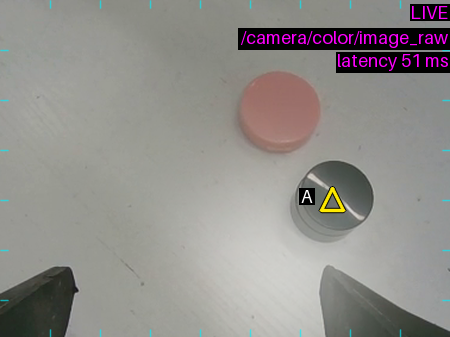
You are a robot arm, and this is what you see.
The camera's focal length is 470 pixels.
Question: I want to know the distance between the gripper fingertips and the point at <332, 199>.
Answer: 6.2 inches

